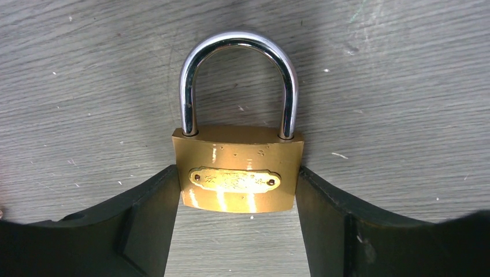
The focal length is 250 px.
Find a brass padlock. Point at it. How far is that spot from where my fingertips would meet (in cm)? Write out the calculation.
Where the fingertips would meet: pixel (236, 172), depth ≈ 14.9 cm
Brass padlock: pixel (238, 161), depth ≈ 12.4 cm
Forward = object depth - fingertip depth = 12.4 - 14.9 = -2.5 cm
Right of the fingertips ≈ 0.1 cm
Down from the fingertips ≈ -0.8 cm
Total distance = √(forward² + right² + down²) = √((-2.5)² + 0.1² + (-0.8)²) = 2.6 cm
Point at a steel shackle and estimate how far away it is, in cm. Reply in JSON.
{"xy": [233, 38], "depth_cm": 10.2}
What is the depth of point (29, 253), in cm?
4.7
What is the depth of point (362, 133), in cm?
13.0
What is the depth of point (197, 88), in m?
0.125
